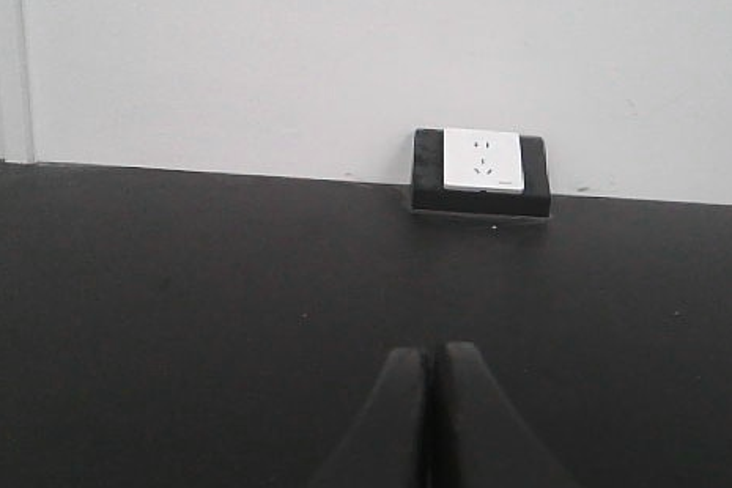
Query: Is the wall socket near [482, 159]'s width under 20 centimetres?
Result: Yes.
